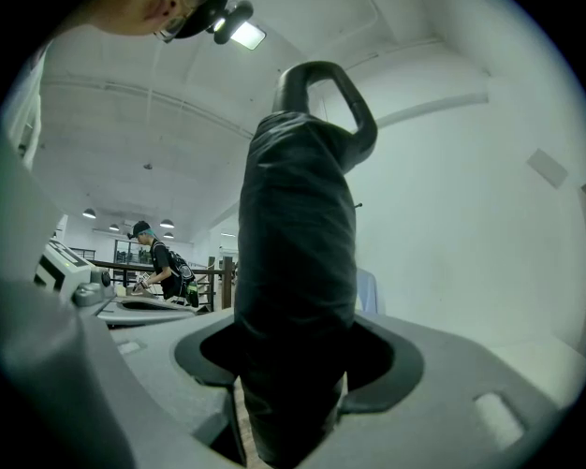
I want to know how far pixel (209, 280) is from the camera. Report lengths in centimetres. The camera is 264.1 cm from pixel (209, 280).
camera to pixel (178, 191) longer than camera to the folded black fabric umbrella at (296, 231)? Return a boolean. True
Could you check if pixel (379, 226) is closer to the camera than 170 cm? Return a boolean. True
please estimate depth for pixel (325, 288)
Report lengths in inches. Estimated at 2.3 in.
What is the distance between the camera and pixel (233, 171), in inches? I'd say 114.7 in.
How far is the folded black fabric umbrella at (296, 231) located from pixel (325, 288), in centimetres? Looks like 2.9 cm.
